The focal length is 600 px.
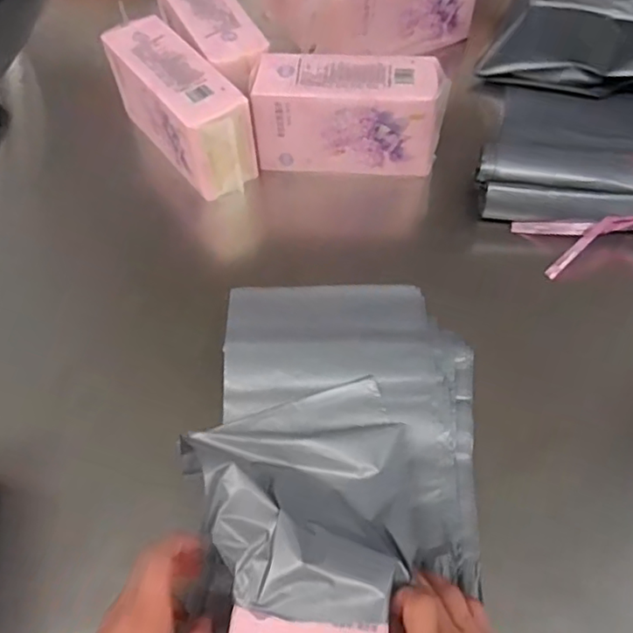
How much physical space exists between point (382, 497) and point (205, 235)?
1.574ft

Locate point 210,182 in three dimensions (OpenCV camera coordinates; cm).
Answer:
(-14.4, -18.1, 82.2)

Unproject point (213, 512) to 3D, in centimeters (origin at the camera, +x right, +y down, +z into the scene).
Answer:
(-8.6, 16.6, 49.6)

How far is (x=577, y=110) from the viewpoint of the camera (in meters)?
1.03

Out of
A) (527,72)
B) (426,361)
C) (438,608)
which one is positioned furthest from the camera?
(527,72)

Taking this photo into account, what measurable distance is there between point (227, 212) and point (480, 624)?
2.047ft

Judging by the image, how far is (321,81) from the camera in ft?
2.57

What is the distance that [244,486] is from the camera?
19.66 inches

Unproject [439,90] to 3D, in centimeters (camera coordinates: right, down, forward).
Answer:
(15.6, -28.5, 77.3)

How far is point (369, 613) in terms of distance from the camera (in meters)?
0.46

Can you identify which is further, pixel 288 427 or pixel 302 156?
pixel 302 156

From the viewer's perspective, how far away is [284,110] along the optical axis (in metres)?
0.79

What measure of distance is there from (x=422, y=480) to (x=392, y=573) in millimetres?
141

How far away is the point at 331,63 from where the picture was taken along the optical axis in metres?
0.81

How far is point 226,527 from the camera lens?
49.0cm

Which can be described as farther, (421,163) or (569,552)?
(421,163)

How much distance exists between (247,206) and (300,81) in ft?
0.61

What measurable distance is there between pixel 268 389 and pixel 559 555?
1.106ft

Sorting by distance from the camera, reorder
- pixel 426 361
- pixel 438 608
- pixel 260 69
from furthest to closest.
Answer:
pixel 260 69 > pixel 426 361 > pixel 438 608

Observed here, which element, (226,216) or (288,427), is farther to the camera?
(226,216)

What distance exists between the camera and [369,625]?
459mm

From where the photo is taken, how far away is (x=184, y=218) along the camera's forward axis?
869 millimetres

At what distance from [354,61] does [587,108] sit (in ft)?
1.48
